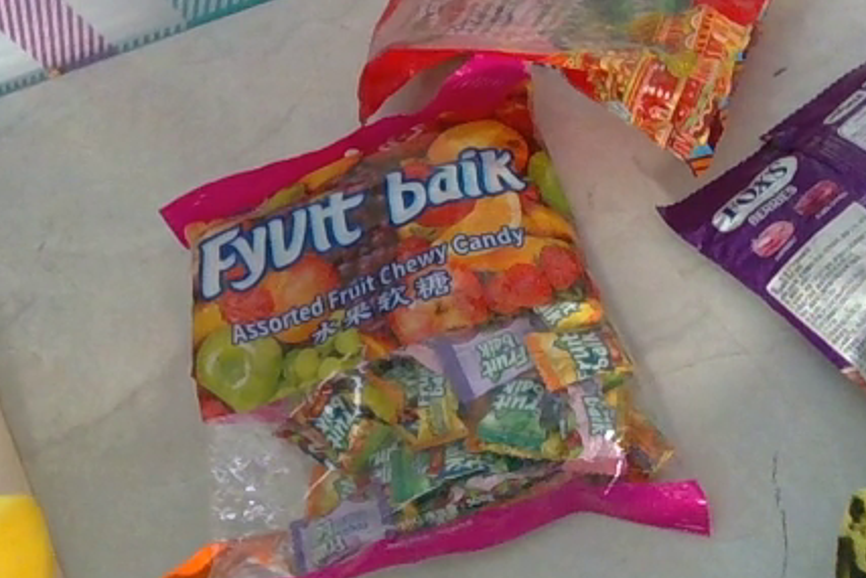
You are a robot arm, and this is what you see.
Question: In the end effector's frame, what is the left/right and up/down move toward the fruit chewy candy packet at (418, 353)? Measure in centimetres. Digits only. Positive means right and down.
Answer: -1, 12

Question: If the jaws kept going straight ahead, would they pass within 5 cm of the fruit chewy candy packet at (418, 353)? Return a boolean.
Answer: False

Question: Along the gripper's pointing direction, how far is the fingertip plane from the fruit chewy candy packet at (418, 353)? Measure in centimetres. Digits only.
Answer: 21

